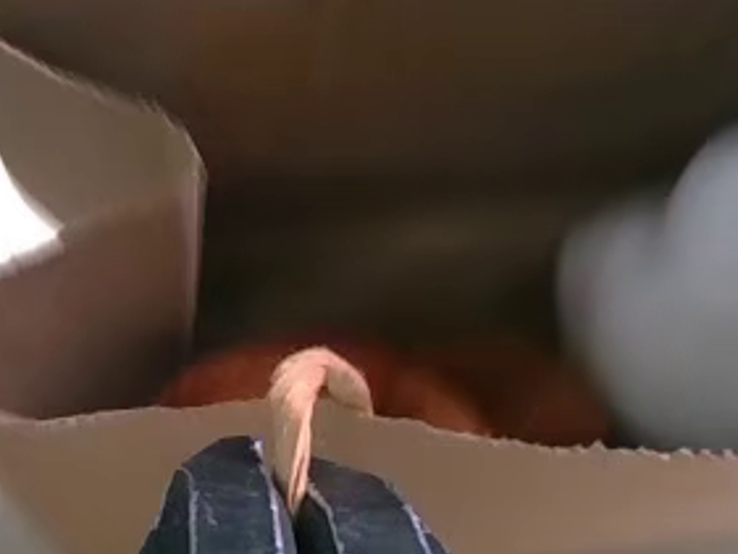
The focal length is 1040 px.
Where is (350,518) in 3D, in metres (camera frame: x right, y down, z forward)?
(-0.001, 0.018, 0.077)

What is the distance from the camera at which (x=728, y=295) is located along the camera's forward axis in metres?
0.227

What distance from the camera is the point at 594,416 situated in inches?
10.08

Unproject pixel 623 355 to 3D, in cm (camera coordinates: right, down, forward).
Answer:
(5.6, 1.8, 24.4)

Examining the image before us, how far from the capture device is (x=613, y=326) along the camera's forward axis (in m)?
0.246

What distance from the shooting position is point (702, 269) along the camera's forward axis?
0.230 metres

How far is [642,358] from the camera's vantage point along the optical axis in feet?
0.791

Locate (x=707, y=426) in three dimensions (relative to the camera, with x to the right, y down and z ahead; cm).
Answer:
(7.3, 3.3, 23.7)

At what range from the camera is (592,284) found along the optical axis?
25.1 cm

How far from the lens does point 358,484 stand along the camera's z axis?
83mm

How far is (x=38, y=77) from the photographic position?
0.191m

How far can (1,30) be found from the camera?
202mm
